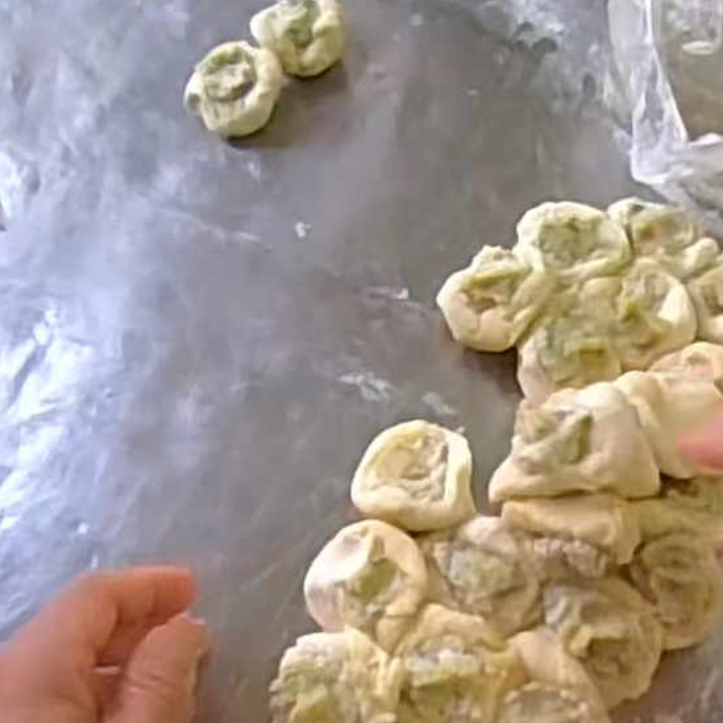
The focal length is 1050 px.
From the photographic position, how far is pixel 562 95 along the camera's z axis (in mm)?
573

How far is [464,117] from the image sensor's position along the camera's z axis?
0.56m

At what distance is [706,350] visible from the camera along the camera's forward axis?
1.474 feet

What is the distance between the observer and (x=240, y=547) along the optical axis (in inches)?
17.05

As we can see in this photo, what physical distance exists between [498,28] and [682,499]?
30.4 cm

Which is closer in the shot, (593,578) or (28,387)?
(593,578)

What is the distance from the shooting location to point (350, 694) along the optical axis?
1.205ft

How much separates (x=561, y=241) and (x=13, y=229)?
10.65 inches

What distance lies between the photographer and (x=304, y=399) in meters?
0.47

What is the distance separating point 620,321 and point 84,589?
0.26 metres

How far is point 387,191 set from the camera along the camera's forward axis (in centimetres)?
53.1

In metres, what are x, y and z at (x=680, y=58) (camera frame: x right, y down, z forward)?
(0.152, -0.144, 0.506)

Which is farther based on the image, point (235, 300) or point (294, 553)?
point (235, 300)

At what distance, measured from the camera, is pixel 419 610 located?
0.39 metres

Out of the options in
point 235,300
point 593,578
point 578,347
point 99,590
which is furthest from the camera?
point 235,300

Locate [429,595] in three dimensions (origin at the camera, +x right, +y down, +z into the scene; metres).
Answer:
(0.026, 0.090, 0.398)

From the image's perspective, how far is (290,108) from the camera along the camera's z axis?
0.57m

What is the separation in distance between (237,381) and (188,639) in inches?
5.77

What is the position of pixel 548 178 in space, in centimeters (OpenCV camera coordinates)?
(9.6, -9.4, 54.2)

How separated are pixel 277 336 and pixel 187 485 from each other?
0.271 ft

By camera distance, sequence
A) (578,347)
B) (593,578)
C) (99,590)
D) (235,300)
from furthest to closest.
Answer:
(235,300) → (578,347) → (593,578) → (99,590)

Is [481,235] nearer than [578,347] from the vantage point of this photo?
No

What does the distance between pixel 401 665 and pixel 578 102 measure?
1.089 ft
